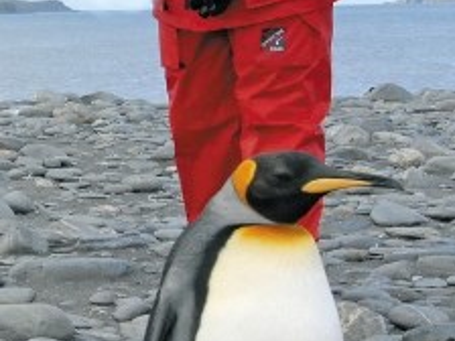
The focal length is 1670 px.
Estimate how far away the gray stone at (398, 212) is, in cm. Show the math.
Endpoints: (369, 215), (427, 220)
Actual span ≈ 27.0 cm
Apparent span = √((427 − 369)² + (220 − 215)²) = 58 px
Depth = focal length × actual span ÷ apparent span = 1670 × 27.0 ÷ 58 = 777.4 cm
